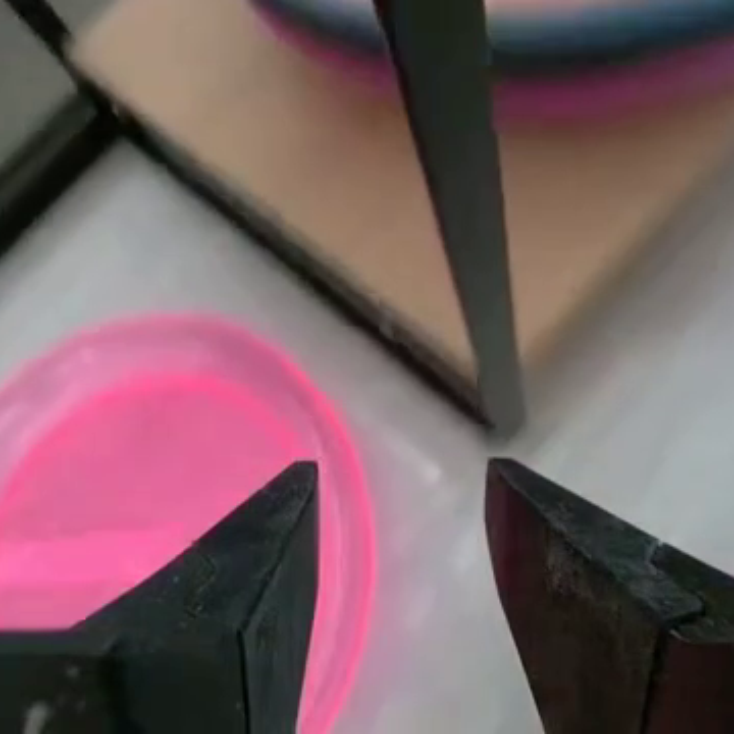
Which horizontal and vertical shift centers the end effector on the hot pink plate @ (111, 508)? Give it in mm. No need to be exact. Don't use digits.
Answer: Ninety-two millimetres to the left, then sixty-four millimetres down
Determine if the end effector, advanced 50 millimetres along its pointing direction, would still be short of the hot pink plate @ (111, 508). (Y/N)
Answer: Y
